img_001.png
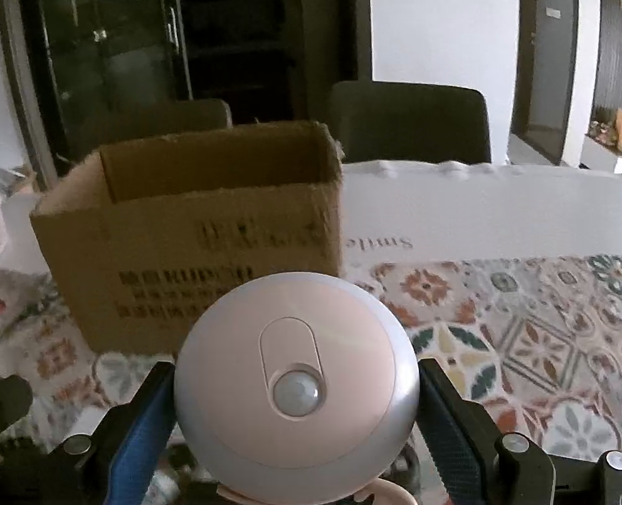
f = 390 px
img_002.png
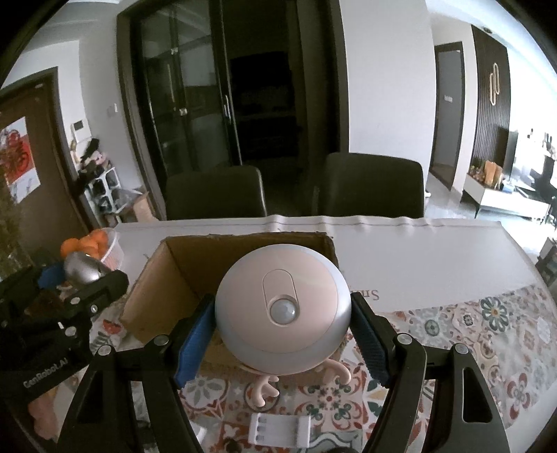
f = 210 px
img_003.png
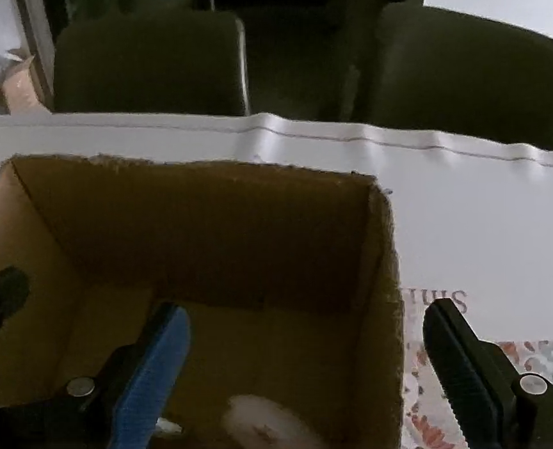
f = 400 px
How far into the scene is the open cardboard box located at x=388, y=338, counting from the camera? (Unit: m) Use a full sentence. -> The distance between the lens and the open cardboard box located at x=388, y=338 is 0.140 meters.
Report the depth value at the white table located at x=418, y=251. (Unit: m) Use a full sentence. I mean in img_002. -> The camera sees the white table located at x=418, y=251 at a depth of 0.417 meters.
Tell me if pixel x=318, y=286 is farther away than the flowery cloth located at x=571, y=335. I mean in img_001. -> no
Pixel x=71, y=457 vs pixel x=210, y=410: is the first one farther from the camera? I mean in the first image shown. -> no
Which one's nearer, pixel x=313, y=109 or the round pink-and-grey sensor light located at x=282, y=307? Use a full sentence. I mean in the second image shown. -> The nearer to the camera, of pixel x=313, y=109 and the round pink-and-grey sensor light located at x=282, y=307, is the round pink-and-grey sensor light located at x=282, y=307.
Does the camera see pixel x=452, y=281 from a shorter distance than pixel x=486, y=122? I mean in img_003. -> yes
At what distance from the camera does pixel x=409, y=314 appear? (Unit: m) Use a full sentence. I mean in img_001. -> From the lens, pixel x=409, y=314 is about 0.348 meters away.
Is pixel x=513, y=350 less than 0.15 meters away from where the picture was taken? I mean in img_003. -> no
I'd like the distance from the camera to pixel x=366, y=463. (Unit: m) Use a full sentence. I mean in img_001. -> The photo places pixel x=366, y=463 at a depth of 0.083 meters.
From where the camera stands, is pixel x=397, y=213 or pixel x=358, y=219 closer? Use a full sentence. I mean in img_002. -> Of pixel x=397, y=213 and pixel x=358, y=219, the shallower in depth is pixel x=358, y=219.
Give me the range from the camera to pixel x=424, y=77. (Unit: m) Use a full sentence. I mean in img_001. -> Pixel x=424, y=77 lies at roughly 1.311 meters from the camera.
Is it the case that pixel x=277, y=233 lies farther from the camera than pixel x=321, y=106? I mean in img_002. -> no
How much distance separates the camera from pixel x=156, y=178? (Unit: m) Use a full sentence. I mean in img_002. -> The camera is separated from pixel x=156, y=178 by 1.523 meters.
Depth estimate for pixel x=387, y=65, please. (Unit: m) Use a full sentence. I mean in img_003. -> Pixel x=387, y=65 is at a depth of 0.596 meters.
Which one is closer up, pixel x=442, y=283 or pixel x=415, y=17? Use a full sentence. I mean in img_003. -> Pixel x=442, y=283 and pixel x=415, y=17 differ in depth, and the closer of them is pixel x=442, y=283.
